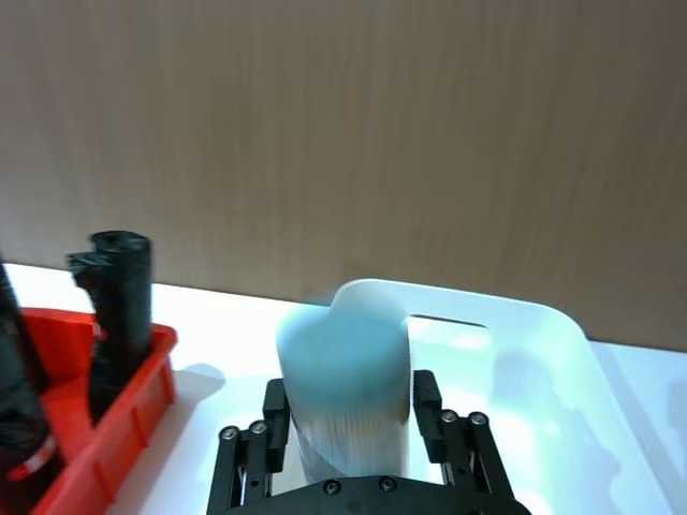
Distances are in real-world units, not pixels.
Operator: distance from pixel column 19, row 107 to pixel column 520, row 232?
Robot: A straight line from pixel column 19, row 107 to pixel column 520, row 232 would be 22.4 in long.
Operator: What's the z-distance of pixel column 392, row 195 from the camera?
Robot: Along the camera's viewing axis, pixel column 392, row 195 is 17.8 in out.
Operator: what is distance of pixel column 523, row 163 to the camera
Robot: The camera sees pixel column 523, row 163 at a depth of 16.3 in.
